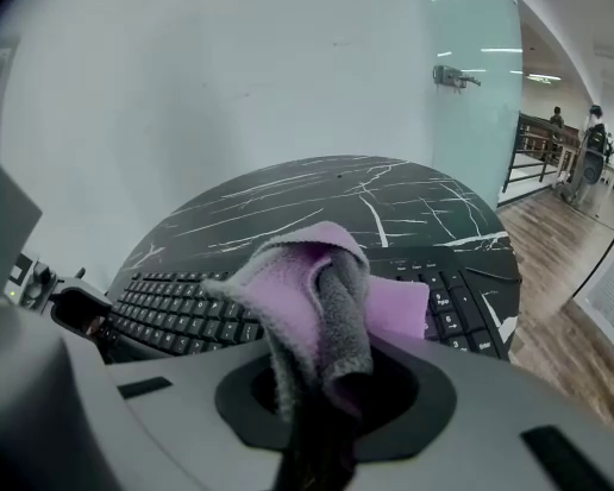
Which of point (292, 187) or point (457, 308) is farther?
point (292, 187)

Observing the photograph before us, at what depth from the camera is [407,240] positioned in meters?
0.20

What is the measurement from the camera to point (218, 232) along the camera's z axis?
0.32 m

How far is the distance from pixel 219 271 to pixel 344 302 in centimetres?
16.3

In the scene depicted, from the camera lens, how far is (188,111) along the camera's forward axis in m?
0.51

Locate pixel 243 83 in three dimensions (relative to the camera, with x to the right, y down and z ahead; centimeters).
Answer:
(-24.4, -55.7, 49.3)

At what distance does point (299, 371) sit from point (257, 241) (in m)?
0.22

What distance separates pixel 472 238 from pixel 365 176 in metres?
0.29

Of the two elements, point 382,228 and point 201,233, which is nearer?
point 382,228

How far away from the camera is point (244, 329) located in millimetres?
136

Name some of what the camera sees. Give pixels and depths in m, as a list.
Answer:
- cloth (315, 296): 0.084 m
- keys (177, 308): 0.166 m

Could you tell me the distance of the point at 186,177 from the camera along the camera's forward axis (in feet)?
2.09

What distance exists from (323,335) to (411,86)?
948 millimetres

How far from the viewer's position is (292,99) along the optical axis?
54.6 cm

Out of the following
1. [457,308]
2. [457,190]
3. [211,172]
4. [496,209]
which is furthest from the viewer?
[496,209]

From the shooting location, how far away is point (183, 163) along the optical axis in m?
0.61

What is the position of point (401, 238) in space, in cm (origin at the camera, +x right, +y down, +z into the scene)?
(11.8, -0.9, 20.4)

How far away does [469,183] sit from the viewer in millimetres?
718
